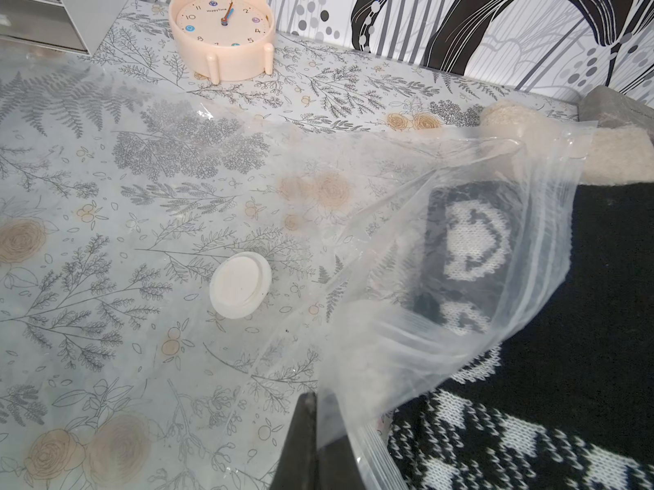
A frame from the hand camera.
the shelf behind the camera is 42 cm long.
How much further away from here is the surface at column 277, row 125 than the surface at column 252, row 289 (millimetres)?

89 mm

Say the depth of the surface at column 190, row 377. I need it in millimetres.

205 mm

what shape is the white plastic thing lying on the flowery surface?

a round disc

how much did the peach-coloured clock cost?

i can't tell what the clock cost from a photo.

How far back from the lens is the valve disc at column 240, row 284 (millimetres)?

234 mm

What distance is the surface at column 14, row 364 from the camera at (millimetres)?

187 mm

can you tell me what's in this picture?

a gripper is holding up clear plastic over a flower-patterned surface, with a white disc, a peach clock and a black and white knitted fabric around it.

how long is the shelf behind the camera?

the shelf behind the camera is 42 cm long.

